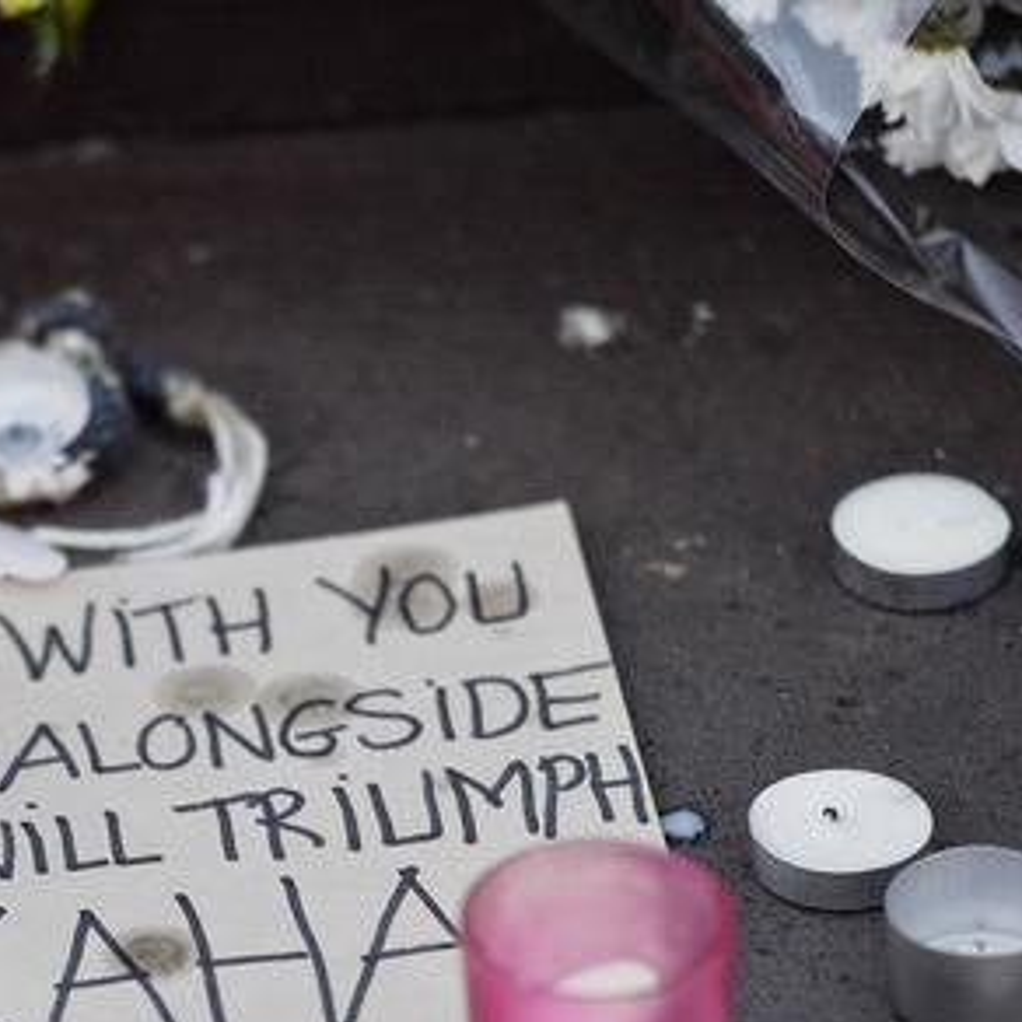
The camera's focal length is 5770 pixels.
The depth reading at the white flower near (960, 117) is 1.27 m.
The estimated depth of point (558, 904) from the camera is 1.10 m.
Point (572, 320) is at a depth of 1.38 m.
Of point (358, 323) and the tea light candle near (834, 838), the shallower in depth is the tea light candle near (834, 838).
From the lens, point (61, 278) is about 1.41 m away.
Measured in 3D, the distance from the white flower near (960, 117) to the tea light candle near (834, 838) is 0.18 m.
